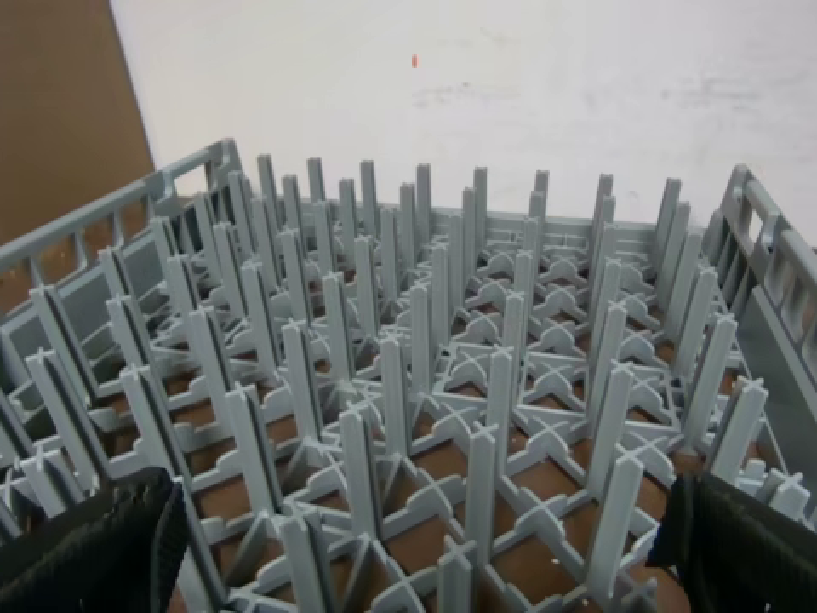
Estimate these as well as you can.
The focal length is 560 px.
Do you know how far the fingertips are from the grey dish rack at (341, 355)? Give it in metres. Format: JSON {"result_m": 0.258}
